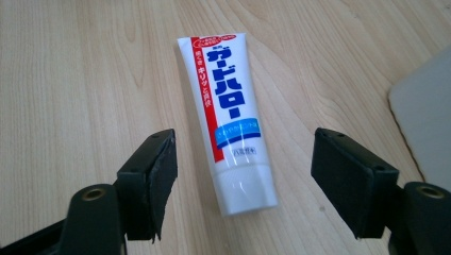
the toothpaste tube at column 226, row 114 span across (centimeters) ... 3.9
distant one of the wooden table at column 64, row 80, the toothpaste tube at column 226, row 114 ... wooden table
